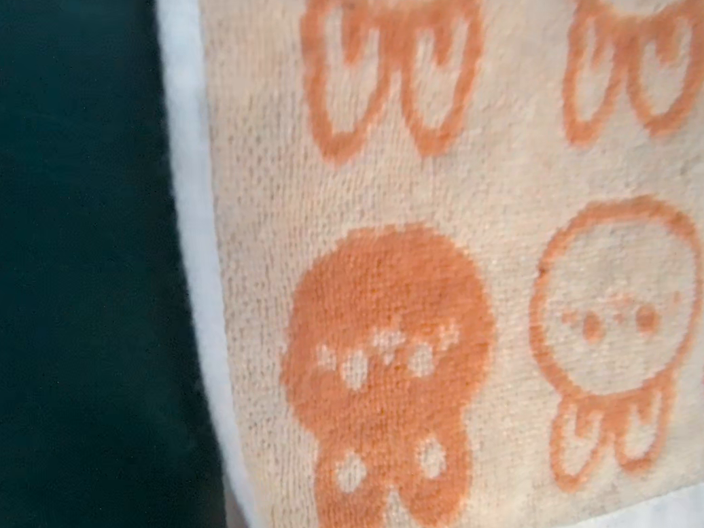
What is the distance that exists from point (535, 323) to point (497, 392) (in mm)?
17

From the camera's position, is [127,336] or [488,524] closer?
[127,336]

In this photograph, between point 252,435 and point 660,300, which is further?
point 660,300

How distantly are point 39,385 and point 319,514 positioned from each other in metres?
0.062

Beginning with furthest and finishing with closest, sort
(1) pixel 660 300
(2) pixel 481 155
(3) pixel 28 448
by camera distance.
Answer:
(1) pixel 660 300
(2) pixel 481 155
(3) pixel 28 448

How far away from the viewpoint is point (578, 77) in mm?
117

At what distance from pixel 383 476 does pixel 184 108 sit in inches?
3.20

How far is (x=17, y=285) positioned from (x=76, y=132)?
27 mm

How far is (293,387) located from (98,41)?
0.068 meters

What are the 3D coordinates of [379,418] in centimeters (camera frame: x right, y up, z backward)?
(0.5, -3.2, -9.8)

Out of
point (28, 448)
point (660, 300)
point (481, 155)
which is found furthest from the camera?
point (660, 300)

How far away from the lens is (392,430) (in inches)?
3.93

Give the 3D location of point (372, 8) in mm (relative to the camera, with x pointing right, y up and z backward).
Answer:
(3, 44, -95)

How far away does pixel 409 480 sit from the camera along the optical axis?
0.103 m

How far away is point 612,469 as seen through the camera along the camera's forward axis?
13.2cm

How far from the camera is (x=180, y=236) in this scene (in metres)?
0.082

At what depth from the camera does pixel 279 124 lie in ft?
0.288

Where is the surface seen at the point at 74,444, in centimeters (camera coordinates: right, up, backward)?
(-5.4, -3.3, -7.8)

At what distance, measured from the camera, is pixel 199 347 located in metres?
0.086

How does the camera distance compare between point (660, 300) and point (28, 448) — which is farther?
point (660, 300)

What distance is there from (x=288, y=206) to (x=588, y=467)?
0.338 ft

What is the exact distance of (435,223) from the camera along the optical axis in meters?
0.102

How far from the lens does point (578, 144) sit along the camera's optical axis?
0.117 meters
